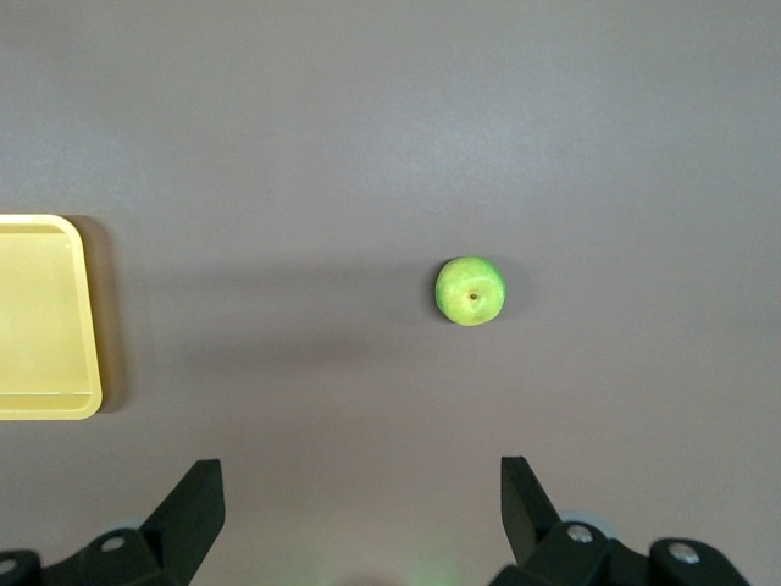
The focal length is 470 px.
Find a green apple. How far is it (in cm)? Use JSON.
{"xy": [470, 289], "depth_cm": 53.8}
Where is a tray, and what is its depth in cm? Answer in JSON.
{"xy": [50, 377], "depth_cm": 63.3}
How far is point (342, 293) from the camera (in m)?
0.607
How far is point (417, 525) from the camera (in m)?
0.675
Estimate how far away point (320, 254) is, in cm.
59.7
